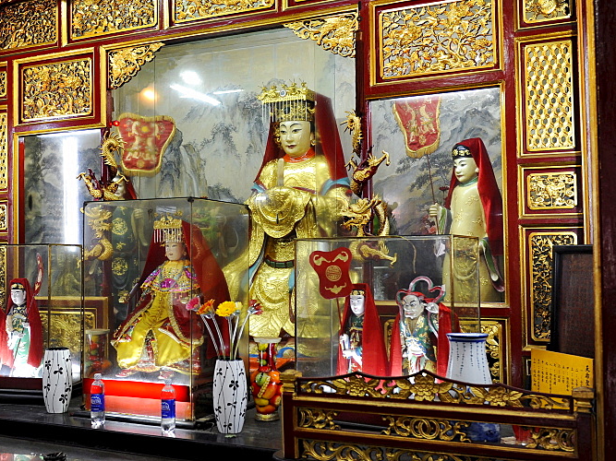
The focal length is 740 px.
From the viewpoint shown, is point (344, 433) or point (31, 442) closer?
point (344, 433)

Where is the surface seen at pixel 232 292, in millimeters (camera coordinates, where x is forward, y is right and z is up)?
(3866, -398, -327)

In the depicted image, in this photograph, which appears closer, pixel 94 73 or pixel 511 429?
pixel 511 429

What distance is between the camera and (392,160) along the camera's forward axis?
15.4ft

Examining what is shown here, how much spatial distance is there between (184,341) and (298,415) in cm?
91

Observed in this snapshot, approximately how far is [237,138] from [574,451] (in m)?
3.27

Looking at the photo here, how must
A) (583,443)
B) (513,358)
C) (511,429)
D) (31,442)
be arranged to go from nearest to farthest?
(583,443) → (511,429) → (31,442) → (513,358)

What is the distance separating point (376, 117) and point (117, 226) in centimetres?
185

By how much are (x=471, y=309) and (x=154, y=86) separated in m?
3.11

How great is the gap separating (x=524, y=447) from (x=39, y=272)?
2888 mm

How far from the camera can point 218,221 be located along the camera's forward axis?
152 inches

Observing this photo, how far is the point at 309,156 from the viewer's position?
4.92 m

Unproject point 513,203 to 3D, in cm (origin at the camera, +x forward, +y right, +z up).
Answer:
(442, 120, 16)

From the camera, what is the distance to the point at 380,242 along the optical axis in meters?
3.36

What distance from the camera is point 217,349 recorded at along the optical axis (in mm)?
3693

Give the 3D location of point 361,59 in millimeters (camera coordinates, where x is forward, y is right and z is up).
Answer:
(4776, 344, 1105)

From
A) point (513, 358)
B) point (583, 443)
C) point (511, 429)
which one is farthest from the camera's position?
point (513, 358)

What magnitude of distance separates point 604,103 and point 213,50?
131 inches

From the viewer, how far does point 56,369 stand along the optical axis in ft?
12.7

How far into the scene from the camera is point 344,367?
3.33 metres

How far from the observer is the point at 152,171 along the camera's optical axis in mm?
5388

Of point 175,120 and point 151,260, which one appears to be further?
point 175,120

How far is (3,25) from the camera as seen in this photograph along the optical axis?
230 inches
